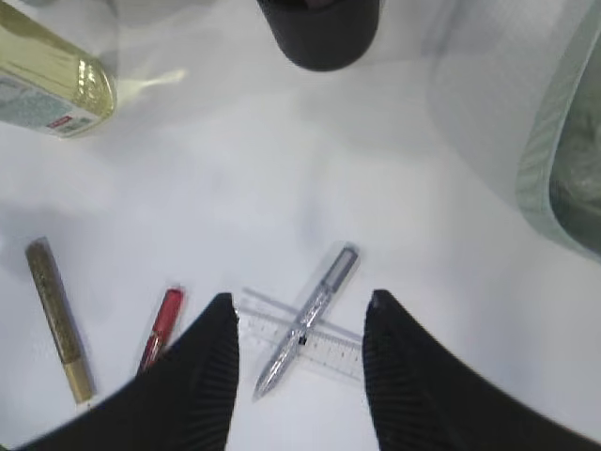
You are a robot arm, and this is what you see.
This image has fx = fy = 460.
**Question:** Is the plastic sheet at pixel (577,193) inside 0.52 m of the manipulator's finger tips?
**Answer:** Yes

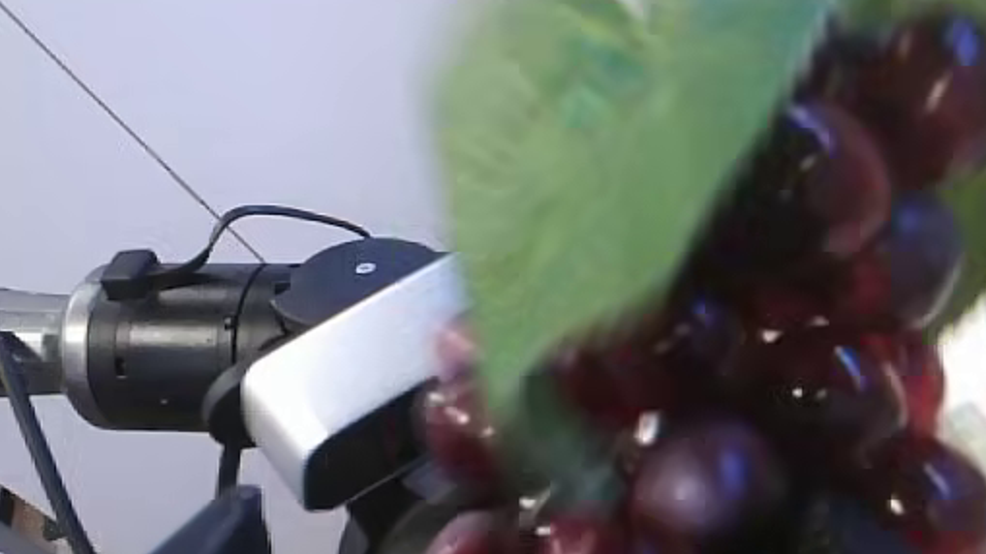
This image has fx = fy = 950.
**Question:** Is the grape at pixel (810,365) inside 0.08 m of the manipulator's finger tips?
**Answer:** Yes

